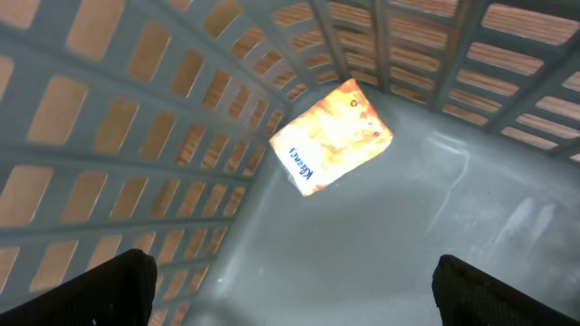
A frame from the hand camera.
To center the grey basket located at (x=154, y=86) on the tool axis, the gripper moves 2 in left and 2 in up.
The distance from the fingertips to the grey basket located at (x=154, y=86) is 4 in.
